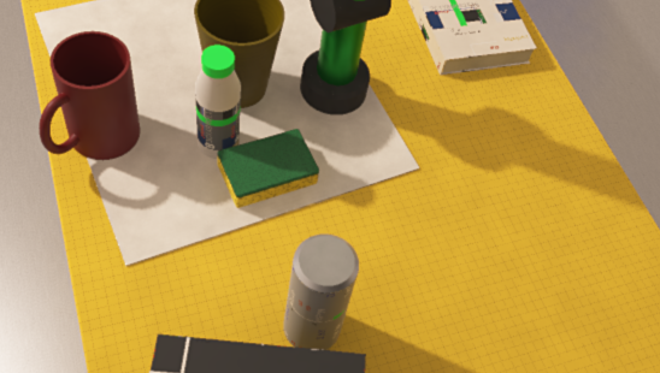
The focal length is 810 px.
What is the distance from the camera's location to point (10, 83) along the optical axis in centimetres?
172.6

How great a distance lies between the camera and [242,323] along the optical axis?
756mm

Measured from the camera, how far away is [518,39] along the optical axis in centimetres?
96.1

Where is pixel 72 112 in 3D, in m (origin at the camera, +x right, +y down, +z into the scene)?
(-0.242, -0.070, 0.774)

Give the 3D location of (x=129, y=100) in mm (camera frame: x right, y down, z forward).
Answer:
(-193, -83, 788)

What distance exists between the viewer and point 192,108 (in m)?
0.88

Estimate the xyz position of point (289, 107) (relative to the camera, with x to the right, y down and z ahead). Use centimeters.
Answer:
(-4.4, -8.7, 89.7)

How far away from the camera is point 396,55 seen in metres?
0.96

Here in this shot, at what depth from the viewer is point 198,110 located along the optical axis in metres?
0.80

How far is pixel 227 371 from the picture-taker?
0.62m

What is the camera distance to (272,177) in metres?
0.81

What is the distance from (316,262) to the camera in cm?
64.7

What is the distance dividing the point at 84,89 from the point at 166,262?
178 mm
